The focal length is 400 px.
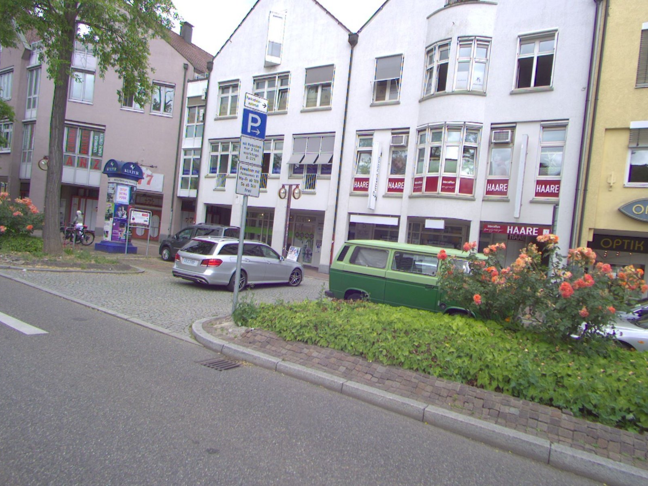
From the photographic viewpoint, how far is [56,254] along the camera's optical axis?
12.7 meters

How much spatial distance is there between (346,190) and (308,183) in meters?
3.59

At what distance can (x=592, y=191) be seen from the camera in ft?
46.7

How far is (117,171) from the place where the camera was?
18.6 meters

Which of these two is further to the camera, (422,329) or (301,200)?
(301,200)

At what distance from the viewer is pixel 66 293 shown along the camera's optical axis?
27.1 feet

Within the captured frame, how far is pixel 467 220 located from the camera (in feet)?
55.0

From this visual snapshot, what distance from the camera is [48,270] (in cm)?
1058

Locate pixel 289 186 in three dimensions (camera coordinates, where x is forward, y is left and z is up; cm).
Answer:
(1902, 161, 256)

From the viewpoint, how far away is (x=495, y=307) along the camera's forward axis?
594cm

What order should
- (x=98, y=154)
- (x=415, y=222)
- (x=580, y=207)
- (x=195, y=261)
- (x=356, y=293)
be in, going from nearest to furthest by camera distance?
(x=356, y=293) → (x=195, y=261) → (x=580, y=207) → (x=415, y=222) → (x=98, y=154)

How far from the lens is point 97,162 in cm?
2772

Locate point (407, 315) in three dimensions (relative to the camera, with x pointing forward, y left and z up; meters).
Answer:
(6.40, -1.35, -1.12)

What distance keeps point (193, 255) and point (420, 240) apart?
12.5m

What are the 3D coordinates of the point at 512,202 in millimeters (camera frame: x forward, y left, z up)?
(15711, -7489, 1548)

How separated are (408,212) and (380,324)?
12.7 metres

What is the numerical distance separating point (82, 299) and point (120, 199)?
480 inches

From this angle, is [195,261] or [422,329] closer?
[422,329]

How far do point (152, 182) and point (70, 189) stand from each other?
747 centimetres

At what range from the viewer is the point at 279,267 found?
13.4m

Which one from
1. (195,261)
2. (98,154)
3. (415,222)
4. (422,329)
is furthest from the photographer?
(98,154)

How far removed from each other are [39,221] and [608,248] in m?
21.4
